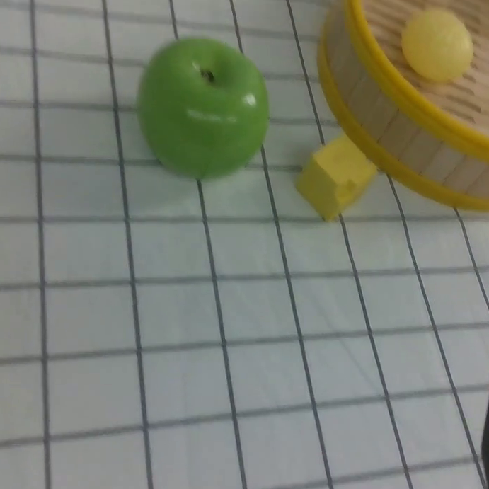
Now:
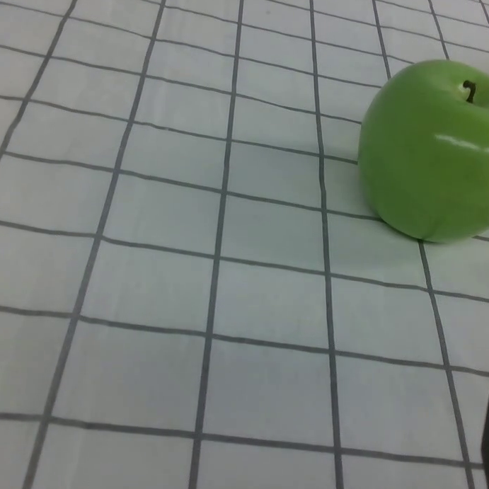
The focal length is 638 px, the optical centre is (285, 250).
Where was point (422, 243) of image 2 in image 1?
[199, 181]
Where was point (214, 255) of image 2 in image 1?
[38, 219]
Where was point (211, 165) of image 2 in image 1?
[25, 134]
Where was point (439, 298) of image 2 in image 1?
[210, 225]
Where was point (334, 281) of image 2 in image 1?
[132, 225]
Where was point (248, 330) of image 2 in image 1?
[71, 275]
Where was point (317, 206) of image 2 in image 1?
[115, 159]
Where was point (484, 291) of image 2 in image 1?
[243, 212]
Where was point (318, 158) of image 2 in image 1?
[113, 113]
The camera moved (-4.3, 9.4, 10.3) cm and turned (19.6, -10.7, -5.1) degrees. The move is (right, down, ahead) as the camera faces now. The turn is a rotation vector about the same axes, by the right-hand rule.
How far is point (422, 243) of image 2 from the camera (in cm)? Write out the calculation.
In image 1: (199, 181)
Lens distortion: small
Without the rotation = (199, 181) rotated by (-19.6, 10.7, 5.1) degrees = (316, 400)
Shift in y = 400 - 243 = 157 px
Pixels from centre = 400 - 250 = 150 px
Depth = (focal length * move down - pixels from centre * move ahead) / shift = (638 * 9.4 - 150 * 10.3) / 157 = (5997.2 - 1545) / 157 = 4452.2 / 157 = 28.4 cm
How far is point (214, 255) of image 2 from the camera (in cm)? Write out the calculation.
In image 1: (38, 219)
Lens distortion: small
Without the rotation = (38, 219) rotated by (-19.6, 10.7, 5.1) degrees = (156, 422)
Shift in y = 422 - 255 = 167 px
Pixels from centre = 422 - 250 = 172 px
Depth = (focal length * move down - pixels from centre * move ahead) / shift = (638 * 9.4 - 172 * 10.3) / 167 = (5997.2 - 1771.6) / 167 = 4225.6 / 167 = 25.3 cm
